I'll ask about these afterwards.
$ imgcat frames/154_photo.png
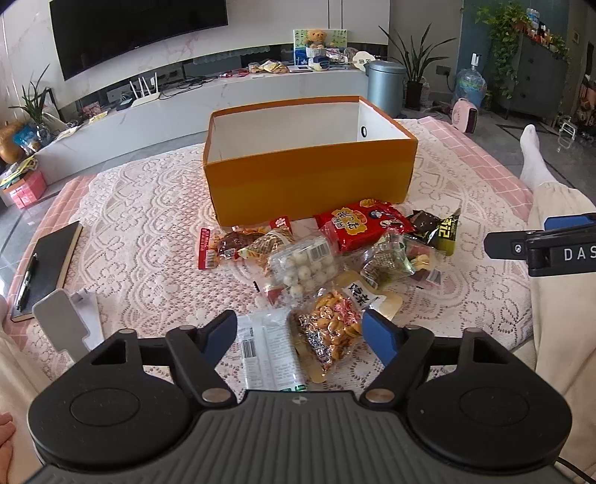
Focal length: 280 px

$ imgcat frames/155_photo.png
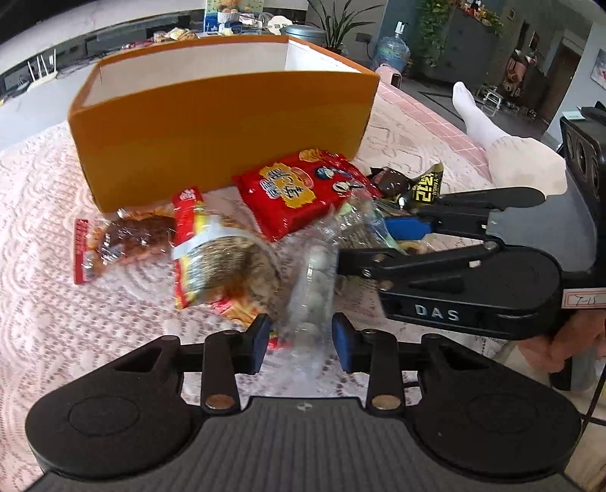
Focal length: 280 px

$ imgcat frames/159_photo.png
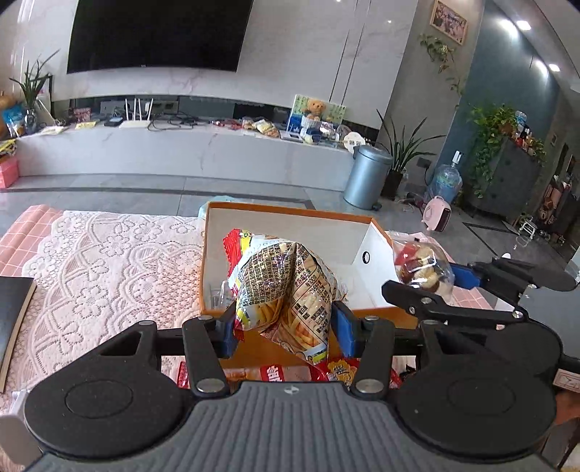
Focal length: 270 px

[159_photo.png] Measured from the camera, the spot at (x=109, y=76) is 124.2 centimetres away.
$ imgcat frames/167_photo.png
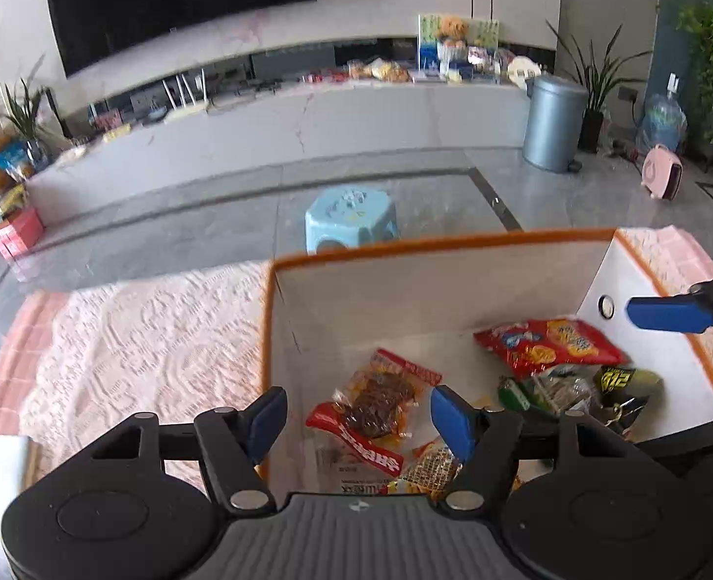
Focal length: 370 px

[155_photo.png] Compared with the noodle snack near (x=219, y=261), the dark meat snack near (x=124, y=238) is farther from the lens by 5.4 centimetres.
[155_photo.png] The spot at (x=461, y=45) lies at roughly 195.0 centimetres from the camera.
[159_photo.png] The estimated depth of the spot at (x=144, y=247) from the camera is 44.4 centimetres.
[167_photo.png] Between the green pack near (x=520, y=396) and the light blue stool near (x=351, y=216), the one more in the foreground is the green pack.
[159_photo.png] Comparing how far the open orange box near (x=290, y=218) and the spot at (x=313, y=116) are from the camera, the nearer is the open orange box near (x=290, y=218).
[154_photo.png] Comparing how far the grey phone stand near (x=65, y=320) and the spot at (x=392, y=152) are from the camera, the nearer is the grey phone stand near (x=65, y=320).
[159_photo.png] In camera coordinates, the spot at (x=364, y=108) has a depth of 184.1 centimetres.
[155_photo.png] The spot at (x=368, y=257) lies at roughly 16.0 centimetres from the camera.
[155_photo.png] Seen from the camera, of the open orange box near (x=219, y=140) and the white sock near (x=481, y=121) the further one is the white sock.
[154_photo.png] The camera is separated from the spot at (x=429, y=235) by 35.2 centimetres.
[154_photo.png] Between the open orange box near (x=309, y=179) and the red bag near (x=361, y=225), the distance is 9.2 centimetres.
